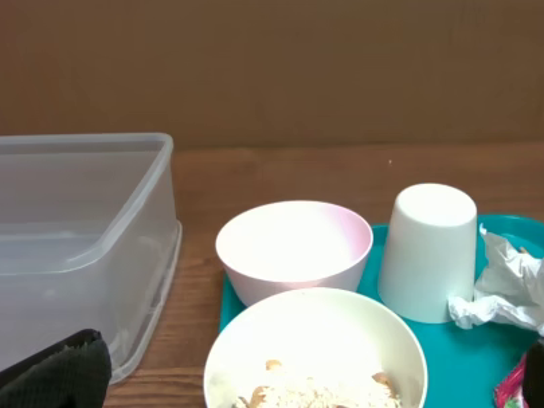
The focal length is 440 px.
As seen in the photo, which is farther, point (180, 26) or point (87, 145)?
point (180, 26)

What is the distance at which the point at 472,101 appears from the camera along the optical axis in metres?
0.566

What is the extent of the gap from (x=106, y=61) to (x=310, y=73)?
25.5cm

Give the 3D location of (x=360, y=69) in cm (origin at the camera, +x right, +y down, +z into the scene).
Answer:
(11.5, -17.4, 55.2)

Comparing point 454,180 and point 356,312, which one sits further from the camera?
point 454,180

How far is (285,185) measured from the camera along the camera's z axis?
51.5 centimetres

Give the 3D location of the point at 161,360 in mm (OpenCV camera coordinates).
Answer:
(-75, 107, 310)

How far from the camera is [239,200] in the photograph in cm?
49.1

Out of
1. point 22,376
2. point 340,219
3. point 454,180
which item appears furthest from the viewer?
point 454,180

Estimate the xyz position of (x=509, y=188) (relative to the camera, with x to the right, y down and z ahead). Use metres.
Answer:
(0.274, -0.018, 0.475)

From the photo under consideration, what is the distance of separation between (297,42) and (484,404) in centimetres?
44.4

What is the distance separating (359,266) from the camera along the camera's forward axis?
0.300 meters

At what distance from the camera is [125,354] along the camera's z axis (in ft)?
1.006

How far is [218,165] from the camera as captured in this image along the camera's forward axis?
0.573 meters

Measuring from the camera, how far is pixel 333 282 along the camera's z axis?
0.941 feet

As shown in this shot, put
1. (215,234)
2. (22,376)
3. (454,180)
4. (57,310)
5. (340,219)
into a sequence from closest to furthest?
(22,376) < (57,310) < (340,219) < (215,234) < (454,180)

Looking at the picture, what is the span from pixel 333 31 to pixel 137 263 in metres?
0.375

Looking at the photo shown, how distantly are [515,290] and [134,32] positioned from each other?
49.9 centimetres

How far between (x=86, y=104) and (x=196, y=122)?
0.142 m

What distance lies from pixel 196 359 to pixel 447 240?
0.623 ft

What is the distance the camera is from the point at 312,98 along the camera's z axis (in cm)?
57.6

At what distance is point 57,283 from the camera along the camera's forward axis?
0.249 metres

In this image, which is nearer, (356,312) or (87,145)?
(356,312)
